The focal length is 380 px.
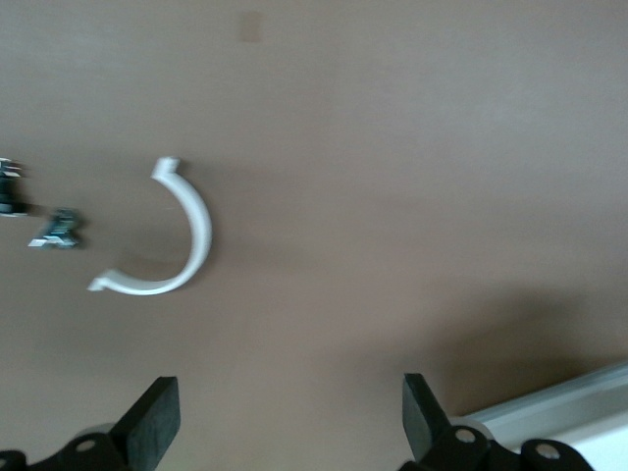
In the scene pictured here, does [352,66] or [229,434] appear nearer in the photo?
[352,66]

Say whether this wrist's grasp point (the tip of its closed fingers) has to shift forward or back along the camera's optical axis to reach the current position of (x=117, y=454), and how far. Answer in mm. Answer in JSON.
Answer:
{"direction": "back", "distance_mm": 64}

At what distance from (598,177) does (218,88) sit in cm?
44.5

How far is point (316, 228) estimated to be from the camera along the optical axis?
1.512ft

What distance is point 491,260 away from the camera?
1.541 ft

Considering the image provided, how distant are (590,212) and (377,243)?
10.07 inches

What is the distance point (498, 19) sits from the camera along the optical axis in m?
0.392

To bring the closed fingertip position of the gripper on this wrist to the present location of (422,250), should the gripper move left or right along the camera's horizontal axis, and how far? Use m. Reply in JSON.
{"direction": "right", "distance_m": 0.140}

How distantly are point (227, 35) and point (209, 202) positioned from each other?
18.3cm

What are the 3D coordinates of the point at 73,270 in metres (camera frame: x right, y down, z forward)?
(-0.311, 0.039, 0.482)

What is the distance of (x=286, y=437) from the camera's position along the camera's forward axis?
0.554 meters

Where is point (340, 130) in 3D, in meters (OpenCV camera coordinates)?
(0.026, -0.122, 0.428)

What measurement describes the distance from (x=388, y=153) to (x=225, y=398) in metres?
0.399

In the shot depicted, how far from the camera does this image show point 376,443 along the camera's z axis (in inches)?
21.81

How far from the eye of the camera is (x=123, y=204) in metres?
0.455

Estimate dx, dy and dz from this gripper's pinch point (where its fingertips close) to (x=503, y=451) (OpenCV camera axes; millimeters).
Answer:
(63, -3, -59)

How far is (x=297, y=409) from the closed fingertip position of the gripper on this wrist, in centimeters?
41.6

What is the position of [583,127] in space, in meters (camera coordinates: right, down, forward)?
(0.298, -0.126, 0.422)

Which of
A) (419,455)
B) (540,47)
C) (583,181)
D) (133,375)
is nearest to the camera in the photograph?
(419,455)

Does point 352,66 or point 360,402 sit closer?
point 352,66

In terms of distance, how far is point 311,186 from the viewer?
0.446 m

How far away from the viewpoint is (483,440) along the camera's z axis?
103 mm

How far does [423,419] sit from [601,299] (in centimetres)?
49.3

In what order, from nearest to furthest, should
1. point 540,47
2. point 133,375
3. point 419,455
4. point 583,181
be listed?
point 419,455
point 540,47
point 583,181
point 133,375

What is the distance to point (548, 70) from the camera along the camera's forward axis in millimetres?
406

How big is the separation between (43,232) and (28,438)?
0.334m

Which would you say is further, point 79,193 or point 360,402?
point 360,402
